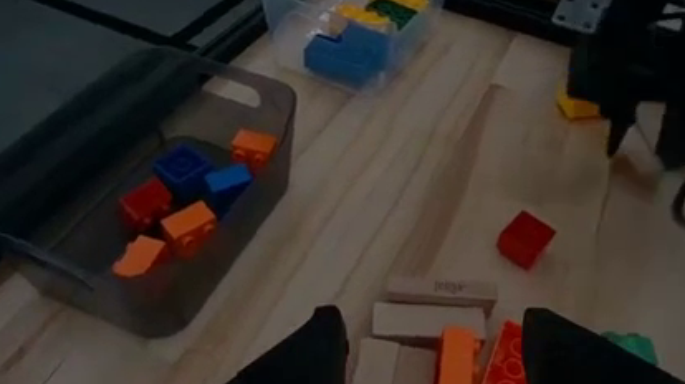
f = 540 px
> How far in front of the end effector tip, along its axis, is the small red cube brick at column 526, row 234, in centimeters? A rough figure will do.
29
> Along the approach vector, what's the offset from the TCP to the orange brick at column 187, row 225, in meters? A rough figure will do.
0.25
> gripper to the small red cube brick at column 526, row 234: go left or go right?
right
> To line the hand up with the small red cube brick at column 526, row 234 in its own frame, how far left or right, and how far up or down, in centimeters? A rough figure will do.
right by 9 / down by 7
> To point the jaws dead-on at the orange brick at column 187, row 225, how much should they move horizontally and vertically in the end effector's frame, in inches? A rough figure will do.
left by 6 / down by 2
